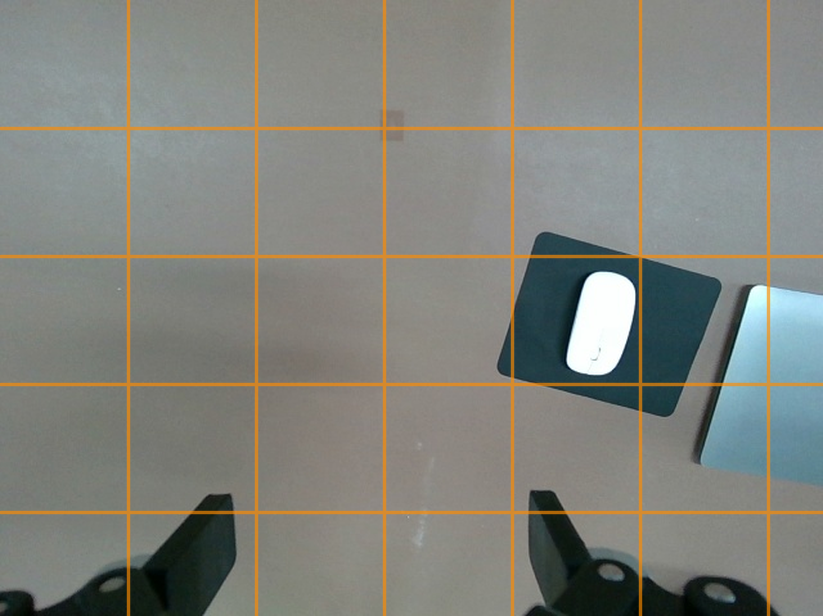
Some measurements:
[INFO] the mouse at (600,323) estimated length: 4.4 inches
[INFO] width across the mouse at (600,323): 2.3 inches
